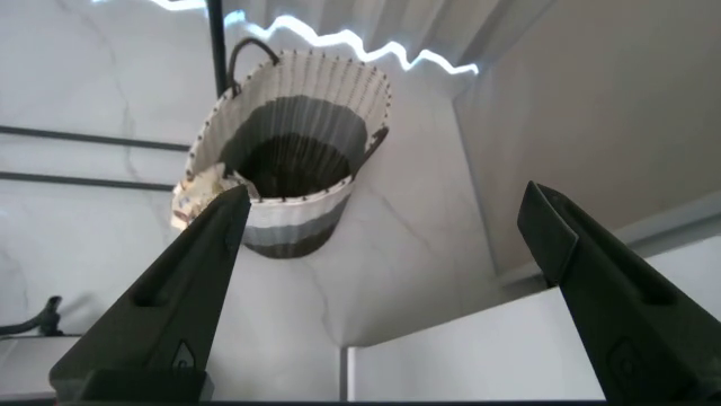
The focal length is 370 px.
pixel (656,52) range from camera: 868mm
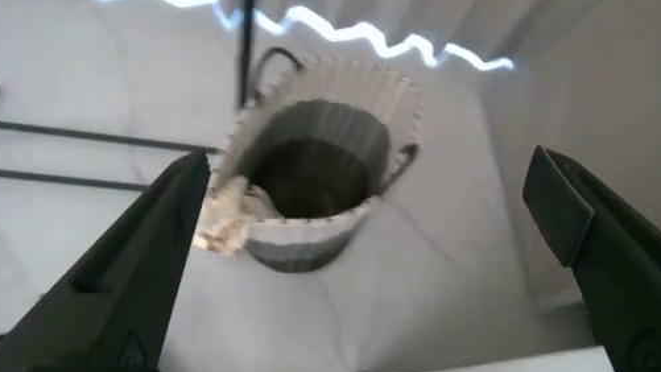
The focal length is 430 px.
pixel (280,186) range from camera: 1244mm
